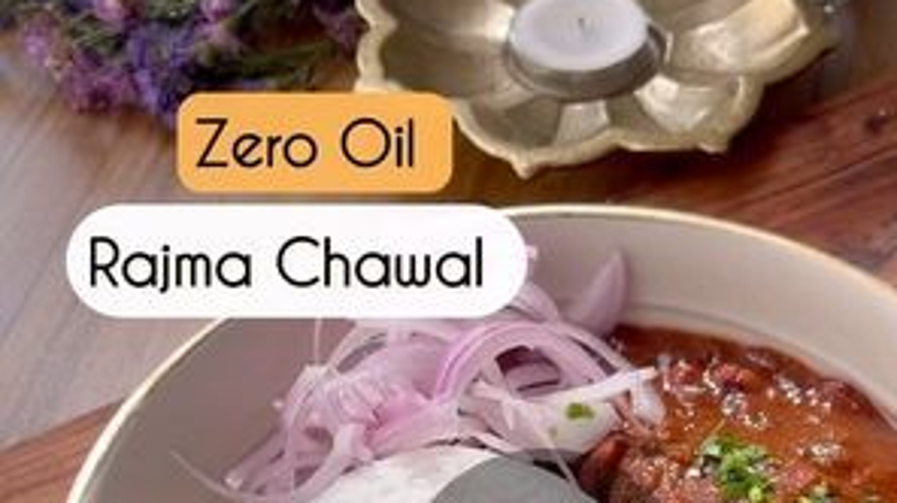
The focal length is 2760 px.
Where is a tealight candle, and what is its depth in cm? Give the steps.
Pixel: (583, 40)
Endpoints: (510, 34), (653, 46)
Span in the image = √((653 - 510)² + (46 - 34)²) = 144 px
Physical span ≈ 4.2 cm
Distance = focal length × physical span / span in the image = 2760 × 4.2 / 144 = 80.5 cm
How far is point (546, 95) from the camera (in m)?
0.80
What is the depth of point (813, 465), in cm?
69.1
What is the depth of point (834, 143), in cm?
79.9
